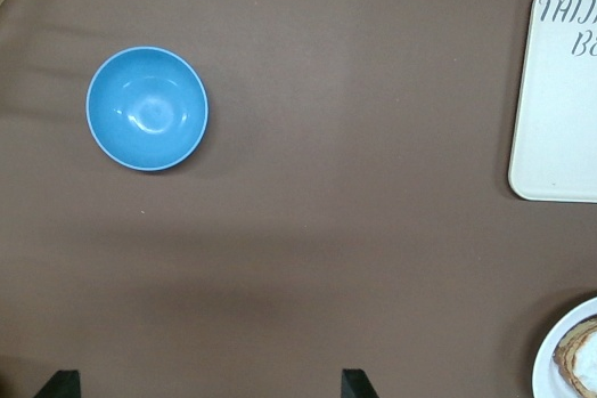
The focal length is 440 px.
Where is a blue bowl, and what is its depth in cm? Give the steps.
Pixel: (147, 106)
Endpoints: (147, 47), (147, 170)
Size in the image = 170 - 47 = 123 px
Physical size ≈ 13.6 cm
Distance = focal length * physical size / size in the image = 440 * 13.6 / 123 = 48.7 cm
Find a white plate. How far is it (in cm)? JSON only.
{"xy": [557, 152], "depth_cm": 55.3}
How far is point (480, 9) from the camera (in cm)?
52.7
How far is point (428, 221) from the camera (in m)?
0.566
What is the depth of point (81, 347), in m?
0.584
